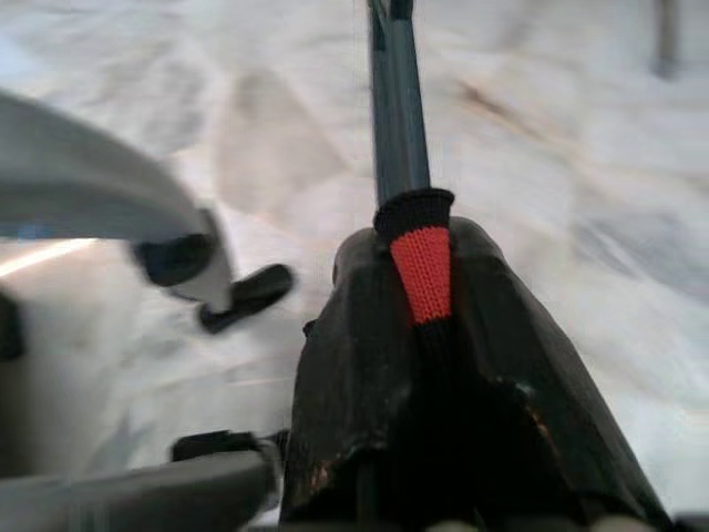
Out of the point at (640, 296) and the point at (112, 315), which is closer in? Reply in plain English. That would be the point at (640, 296).
How far away does the point at (579, 45) sit from the point where this was shot? Reply in plain English. About 853 mm.
Of the point at (584, 339) and the point at (254, 242), which sits deeper in the scene? Reply in plain English. Farther: the point at (254, 242)
Tell me the distance from the viewpoint to the point at (659, 358). Reply in plain English. I'd say 659 mm.
